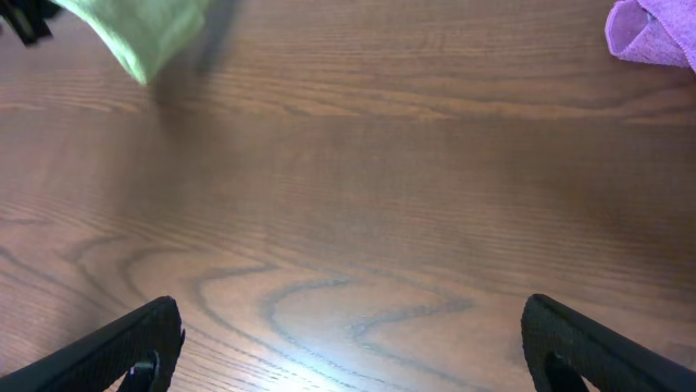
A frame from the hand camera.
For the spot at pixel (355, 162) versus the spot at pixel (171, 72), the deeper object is the spot at pixel (171, 72).
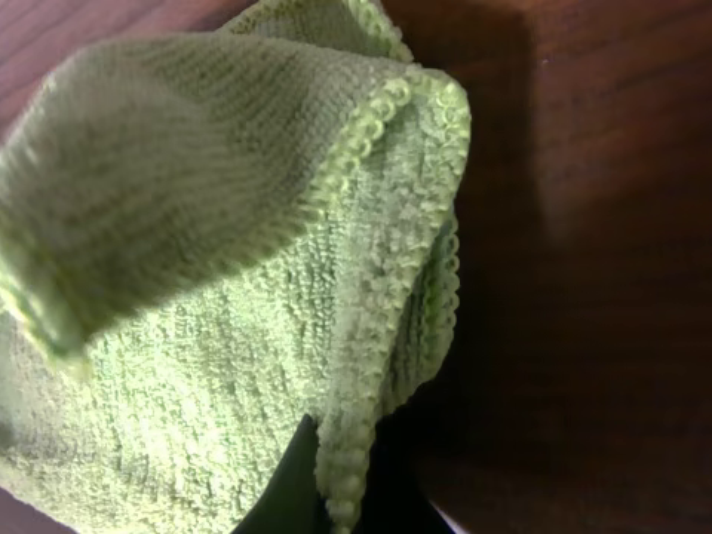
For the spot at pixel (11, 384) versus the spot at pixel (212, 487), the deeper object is the spot at pixel (11, 384).
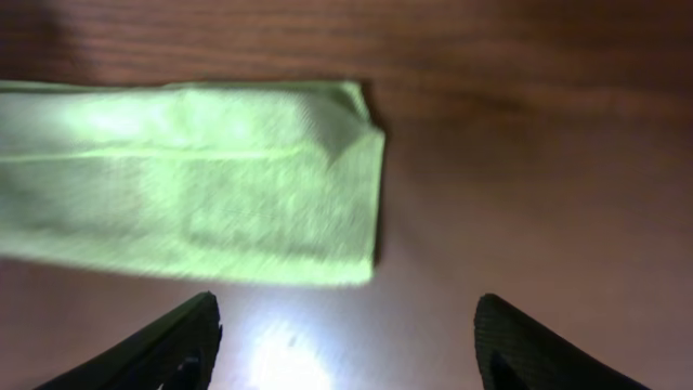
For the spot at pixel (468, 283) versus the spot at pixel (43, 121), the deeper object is the spot at pixel (43, 121).
